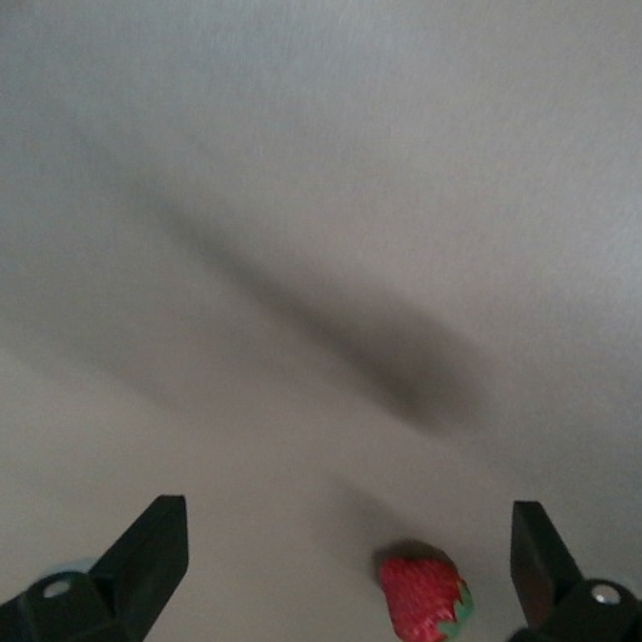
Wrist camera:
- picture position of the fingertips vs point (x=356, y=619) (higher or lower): higher
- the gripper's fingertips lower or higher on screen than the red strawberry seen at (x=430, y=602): higher
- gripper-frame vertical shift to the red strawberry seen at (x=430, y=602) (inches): 1.7 down
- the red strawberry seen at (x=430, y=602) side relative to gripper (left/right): right
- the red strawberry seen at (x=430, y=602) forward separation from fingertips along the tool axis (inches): 1.4
